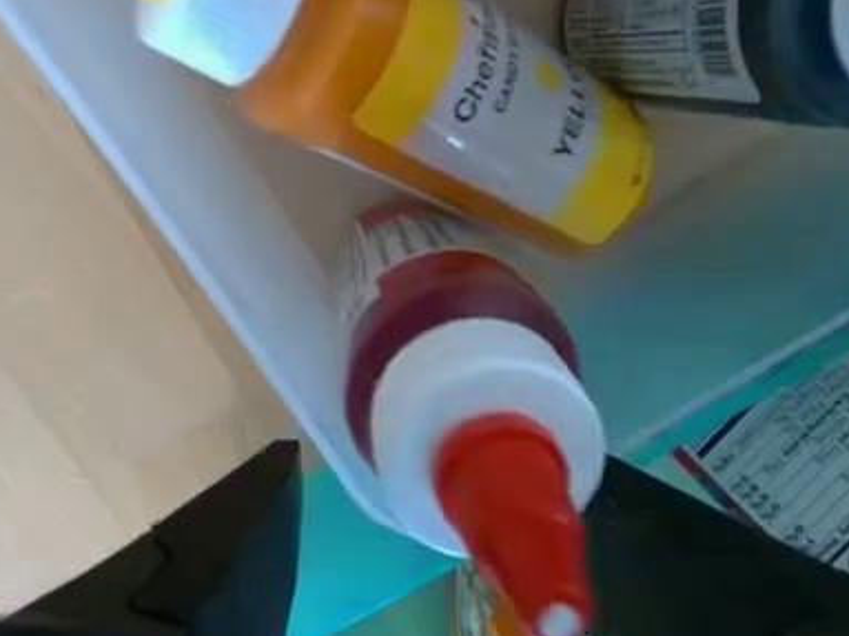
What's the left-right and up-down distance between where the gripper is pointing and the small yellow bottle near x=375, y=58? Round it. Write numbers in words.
Left one centimetre; up six centimetres.
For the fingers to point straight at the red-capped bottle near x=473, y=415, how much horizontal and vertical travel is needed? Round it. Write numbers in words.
Right zero centimetres; up two centimetres.
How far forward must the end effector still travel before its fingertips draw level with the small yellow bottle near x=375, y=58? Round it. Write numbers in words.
Three centimetres.
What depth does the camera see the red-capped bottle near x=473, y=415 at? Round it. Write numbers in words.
Eight centimetres.
